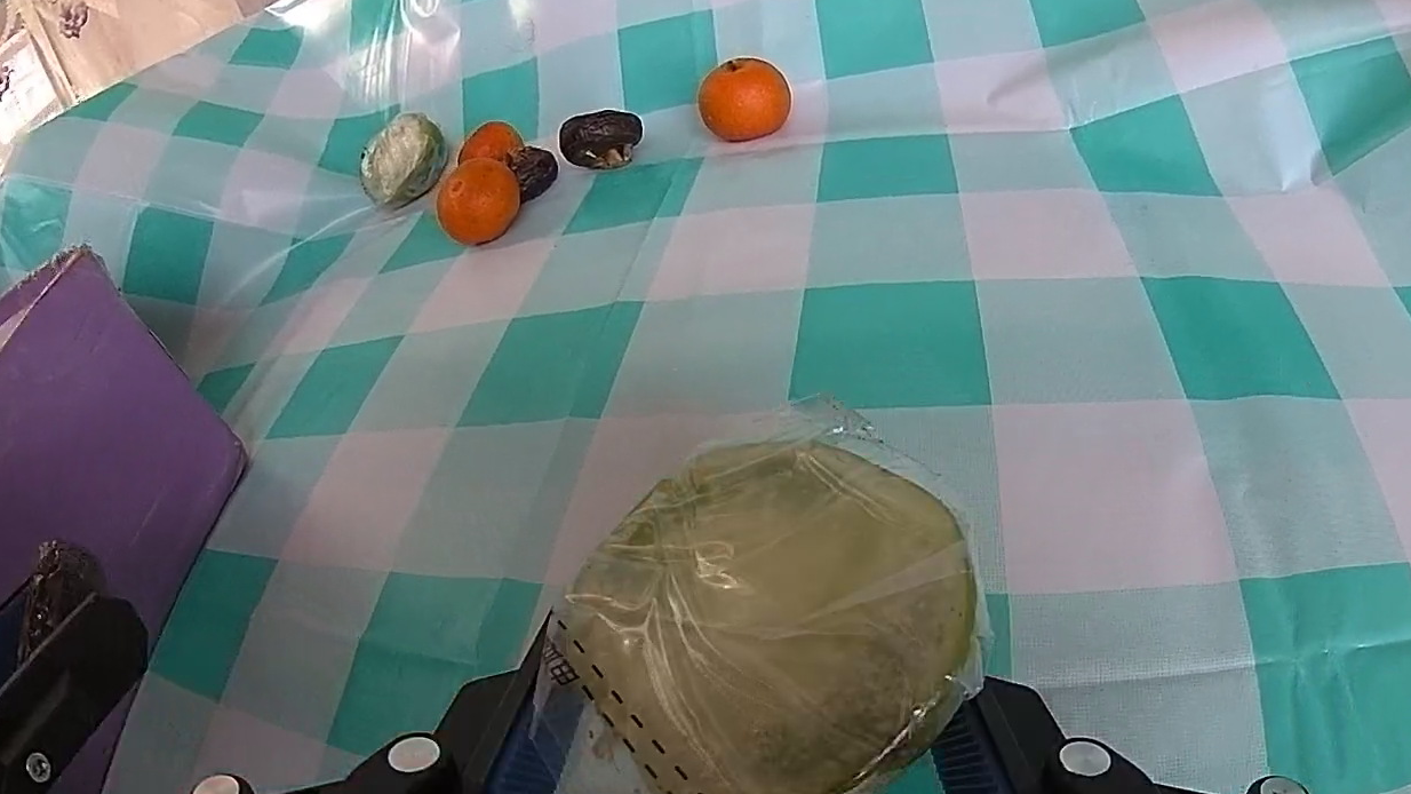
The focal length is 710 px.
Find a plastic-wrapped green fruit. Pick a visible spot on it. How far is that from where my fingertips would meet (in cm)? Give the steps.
Where the fingertips would meet: at (754, 640), depth ≈ 12.9 cm
Plastic-wrapped green fruit: at (772, 628), depth ≈ 8.8 cm
Ahead = object depth - fingertip depth = 8.8 - 12.9 = -4.1 cm
Right of the fingertips ≈ 0.2 cm
Down from the fingertips ≈ -1.3 cm
Straight-line distance = √(ahead² + right² + down²) = √((-4.1)² + 0.2² + (-1.3)²) = 4.3 cm
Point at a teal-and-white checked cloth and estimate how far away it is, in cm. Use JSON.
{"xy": [1203, 190], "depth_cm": 23.0}
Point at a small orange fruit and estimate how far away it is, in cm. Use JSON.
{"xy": [746, 102], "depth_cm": 30.1}
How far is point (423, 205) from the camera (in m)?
0.37
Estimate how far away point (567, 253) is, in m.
0.28
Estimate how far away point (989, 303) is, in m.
0.21
